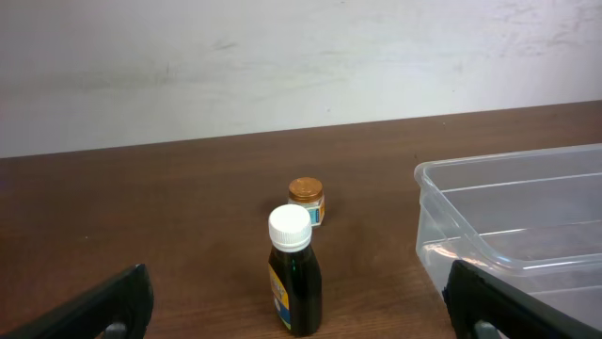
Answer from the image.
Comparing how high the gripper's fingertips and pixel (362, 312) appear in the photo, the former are higher.
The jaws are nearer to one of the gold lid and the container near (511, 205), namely the gold lid.
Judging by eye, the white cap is 8.3in from the camera.
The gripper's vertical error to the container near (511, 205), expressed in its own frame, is 4.1in down.
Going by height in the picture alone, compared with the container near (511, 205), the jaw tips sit lower.
